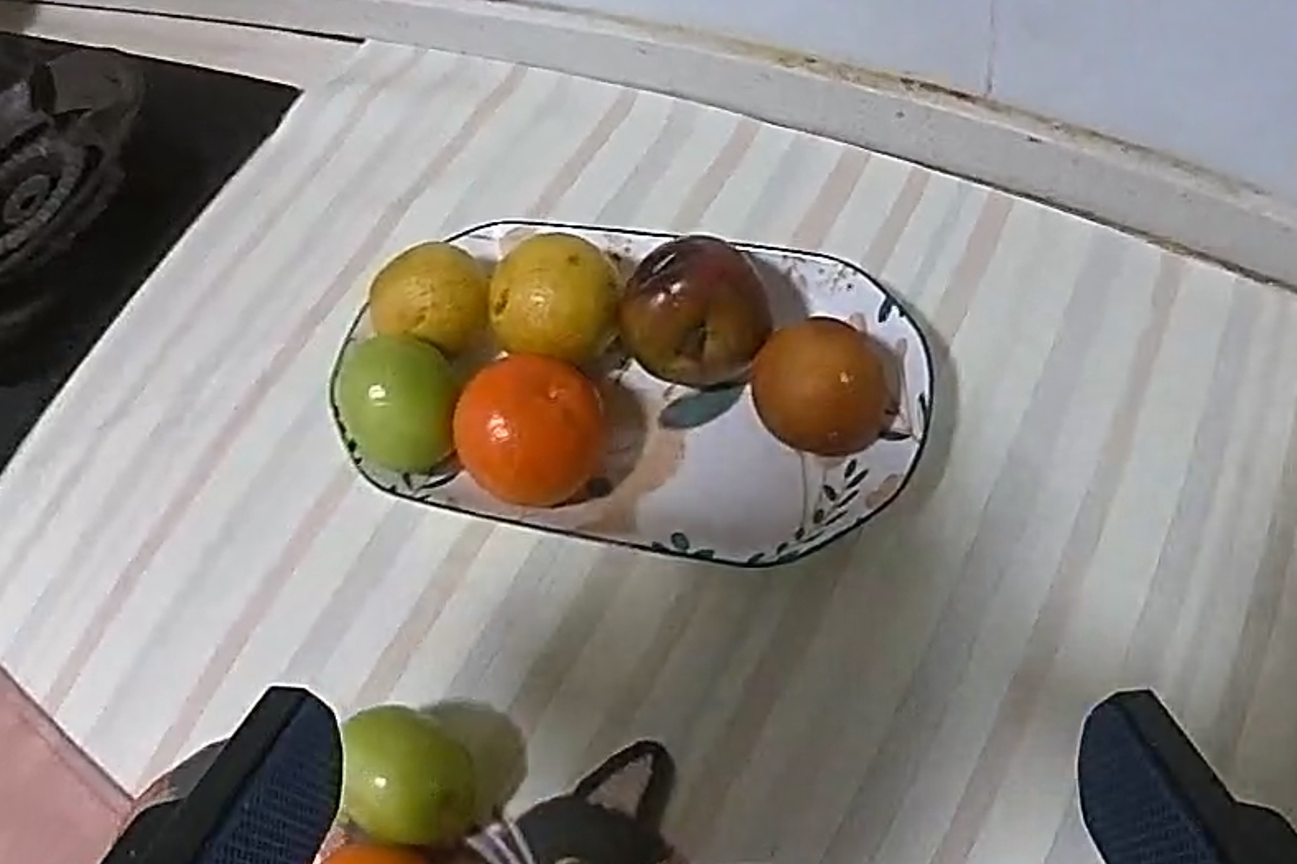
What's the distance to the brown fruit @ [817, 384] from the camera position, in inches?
I'd say 15.7 in.
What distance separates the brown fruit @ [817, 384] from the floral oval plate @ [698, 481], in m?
They're about 0.072 m apart.
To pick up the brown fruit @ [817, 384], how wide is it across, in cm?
Probably around 5.4 cm.
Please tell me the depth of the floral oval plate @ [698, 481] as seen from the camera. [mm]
About 436 mm.
